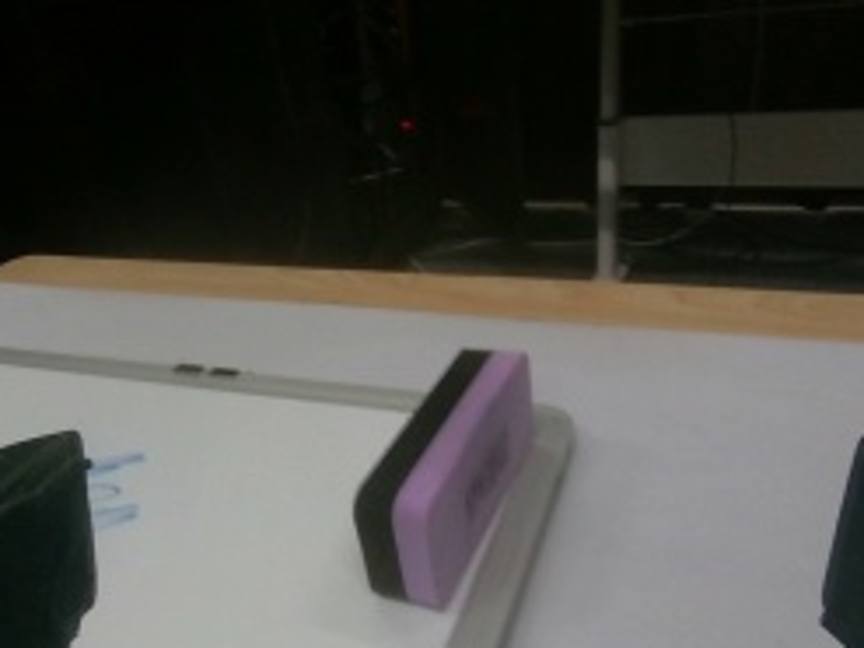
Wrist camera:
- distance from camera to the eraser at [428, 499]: 0.252 m
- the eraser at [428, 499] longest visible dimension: 0.109 m
